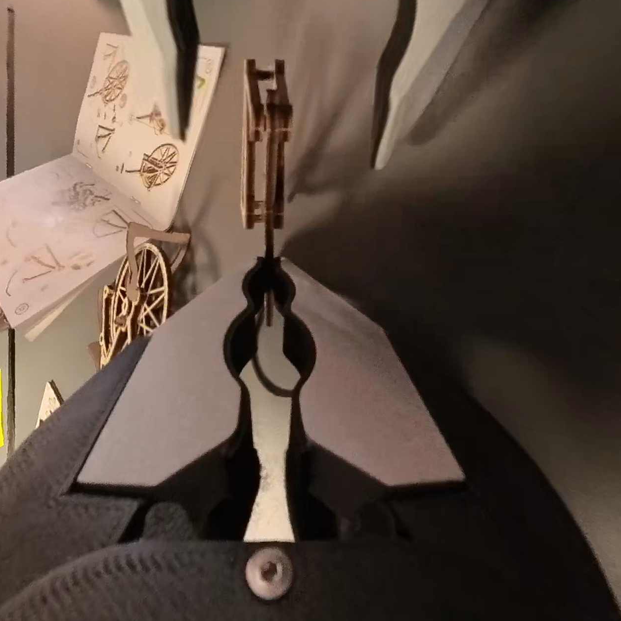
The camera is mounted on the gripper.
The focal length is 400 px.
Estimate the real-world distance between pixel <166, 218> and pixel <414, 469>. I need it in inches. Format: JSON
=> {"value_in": 7.1}
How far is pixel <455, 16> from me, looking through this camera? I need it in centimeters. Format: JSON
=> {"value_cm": 8.6}
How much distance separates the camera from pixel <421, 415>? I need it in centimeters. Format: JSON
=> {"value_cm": 7.9}
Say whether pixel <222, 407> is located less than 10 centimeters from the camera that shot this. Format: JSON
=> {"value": true}
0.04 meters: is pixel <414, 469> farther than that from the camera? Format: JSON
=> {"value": true}
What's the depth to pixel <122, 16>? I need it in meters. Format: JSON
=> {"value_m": 0.247}
